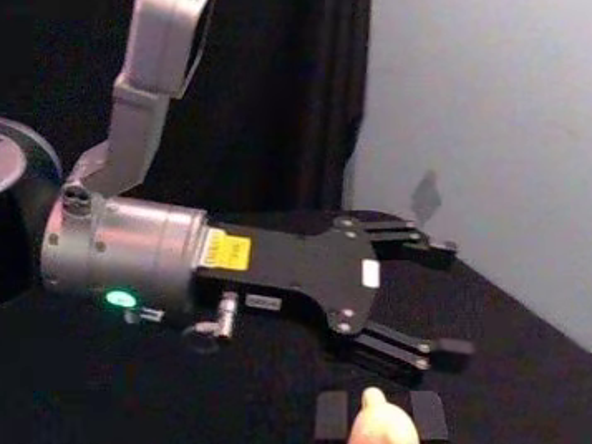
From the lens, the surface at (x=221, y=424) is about 438 mm away.
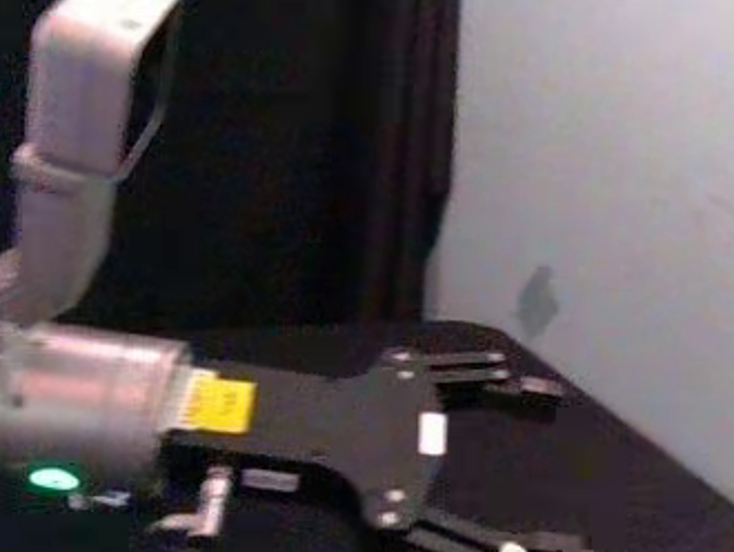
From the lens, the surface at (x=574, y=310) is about 732 mm away.
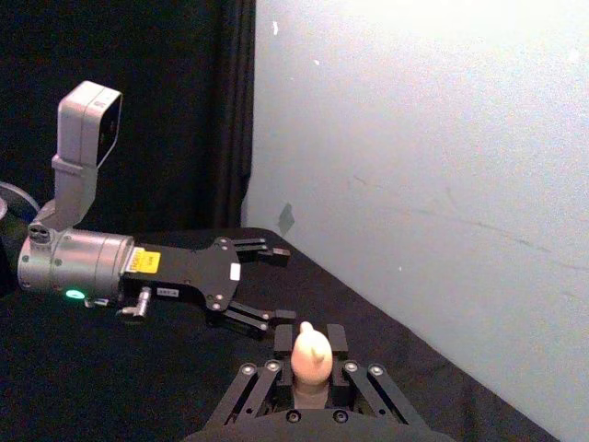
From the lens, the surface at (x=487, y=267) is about 419 mm away.
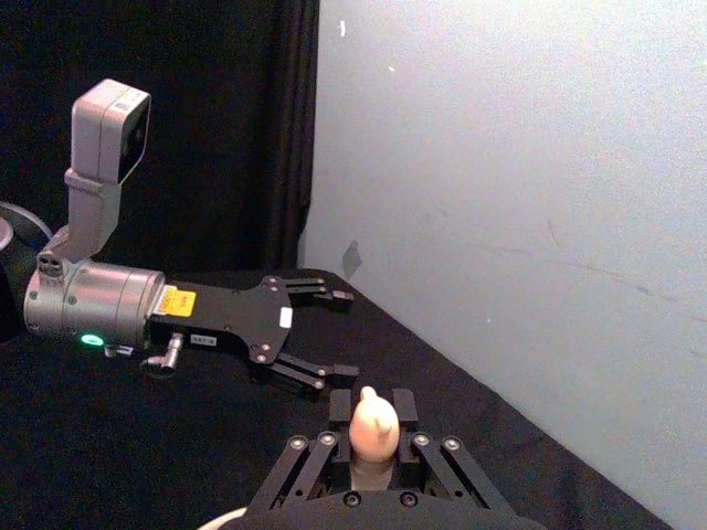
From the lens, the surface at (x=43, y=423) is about 371 mm away.
